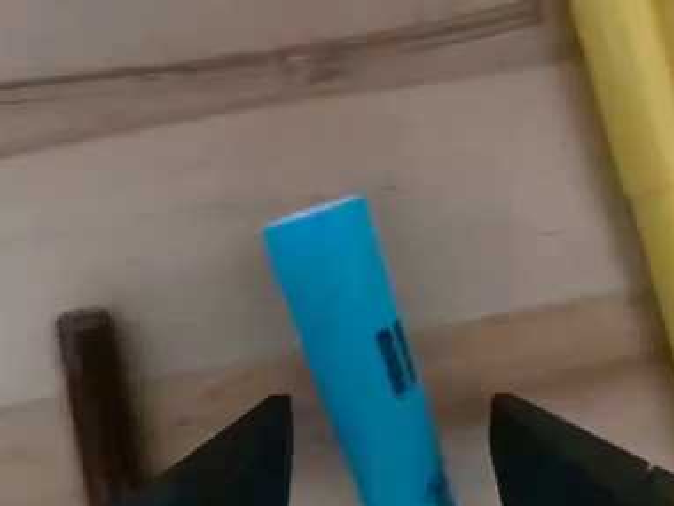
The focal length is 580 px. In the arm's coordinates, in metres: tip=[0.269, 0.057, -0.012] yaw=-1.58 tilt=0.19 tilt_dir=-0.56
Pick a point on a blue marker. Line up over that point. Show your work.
Blue marker: pixel (382, 442)
Where the gripper would land: (396, 425)
Gap right in the picture ≈ -0.005 m
Gap up in the picture ≈ 0.003 m
Picture right, in the arm's axes = (cos(yaw), sin(yaw)) = (cos(-1.58), sin(-1.58)) = (-0.009, -1.000)
Picture up, in the arm's axes = (-sin(yaw), cos(yaw)) = (1.000, -0.009)
Move = gap right × picture right + gap up × picture up = -0.005 × (-0.009, -1.000) + 0.003 × (1.000, -0.009) = (0.003, 0.005) m
Goal = tip + move = (0.269, 0.057) + (0.003, 0.005) = (0.272, 0.062) m
Distance to move = √(0.003² + 0.005²) = 0.006 m
Already lined up (within 0.02 m)? 0.006 < 0.02, so yes
